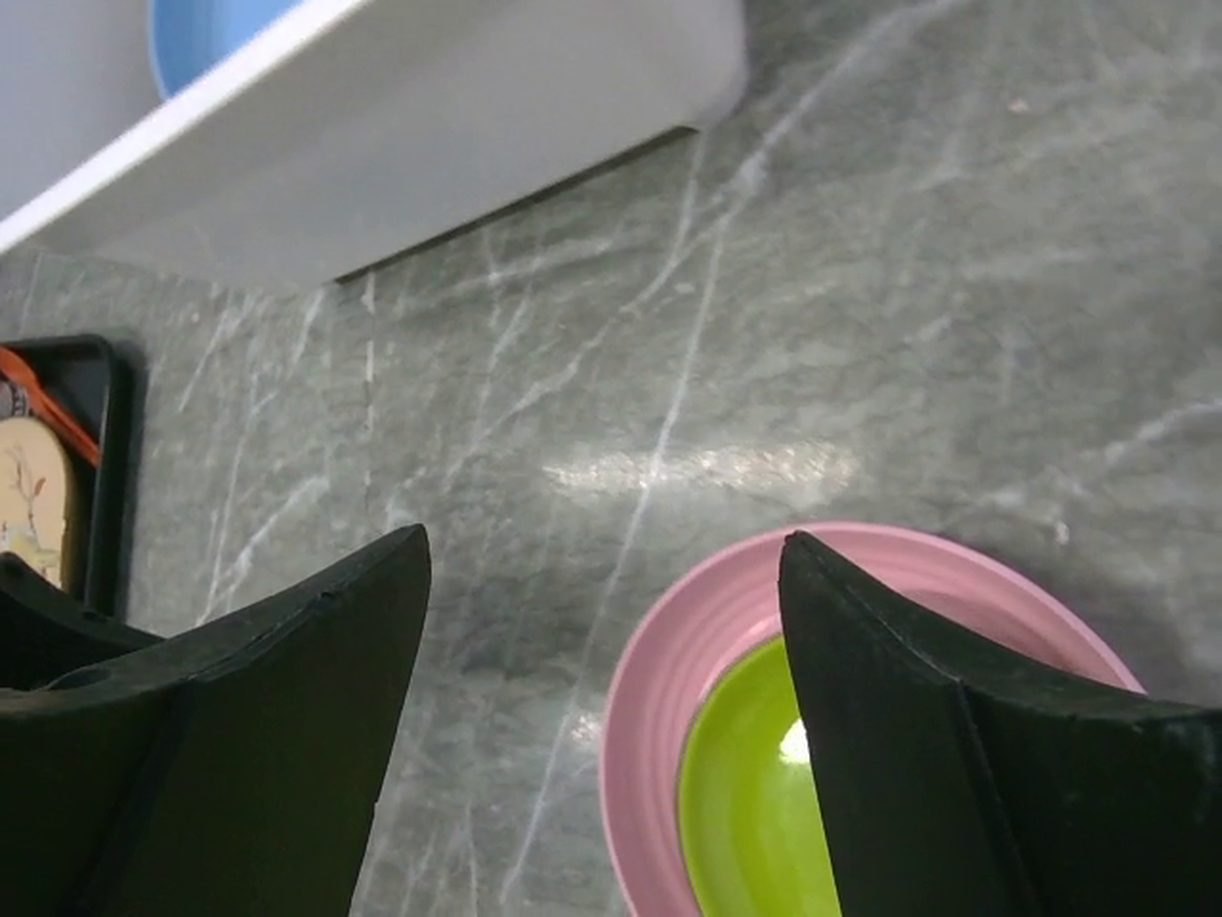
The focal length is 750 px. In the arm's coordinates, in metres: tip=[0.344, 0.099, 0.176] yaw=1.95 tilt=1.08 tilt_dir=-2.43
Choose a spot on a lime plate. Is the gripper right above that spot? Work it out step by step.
Lime plate: pixel (753, 839)
Where the gripper would land: (838, 544)
Gap right in the picture: about -0.029 m
Gap up in the picture: about -0.110 m
Picture right, in the arm's axes = (cos(yaw), sin(yaw)) = (cos(1.95), sin(1.95)) = (-0.370, 0.929)
Picture up, in the arm's axes = (-sin(yaw), cos(yaw)) = (-0.929, -0.370)
Move = gap right * picture right + gap up * picture up = -0.029 * (-0.370, 0.929) + (-0.110) * (-0.929, -0.370) = (0.113, 0.014) m
New position = tip + move = (0.344, 0.099) + (0.113, 0.014) = (0.457, 0.113) m
Distance to move = sqrt(0.113^2 + 0.014^2) = 0.114 m
Lined up (within 0.02 m)? 0.114 >= 0.02, so no
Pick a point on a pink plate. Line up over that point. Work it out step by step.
Pink plate: pixel (718, 610)
Where the gripper would land: (838, 544)
Gap right in the picture: about -0.042 m
Gap up in the picture: about -0.026 m
Picture right, in the arm's axes = (cos(yaw), sin(yaw)) = (cos(1.95), sin(1.95)) = (-0.370, 0.929)
Picture up, in the arm's axes = (-sin(yaw), cos(yaw)) = (-0.929, -0.370)
Move = gap right * picture right + gap up * picture up = -0.042 * (-0.370, 0.929) + (-0.026) * (-0.929, -0.370) = (0.040, -0.029) m
New position = tip + move = (0.344, 0.099) + (0.040, -0.029) = (0.384, 0.070) m
Distance to move = sqrt(0.040^2 + (-0.029)^2) = 0.049 m
Lined up before the move (within 0.02 m)? 0.049 >= 0.02, so no
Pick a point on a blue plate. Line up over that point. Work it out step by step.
Blue plate: pixel (193, 33)
Where the gripper would land: (838, 544)
Gap right in the picture: about -0.282 m
Gap up in the picture: about 0.250 m
Picture right, in the arm's axes = (cos(yaw), sin(yaw)) = (cos(1.95), sin(1.95)) = (-0.370, 0.929)
Picture up, in the arm's axes = (-sin(yaw), cos(yaw)) = (-0.929, -0.370)
Move = gap right * picture right + gap up * picture up = -0.282 * (-0.370, 0.929) + 0.250 * (-0.929, -0.370) = (-0.128, -0.354) m
New position = tip + move = (0.344, 0.099) + (-0.128, -0.354) = (0.216, -0.255) m
Distance to move = sqrt((-0.128)^2 + (-0.354)^2) = 0.376 m
Lined up before the move (within 0.02 m)? 0.376 >= 0.02, so no
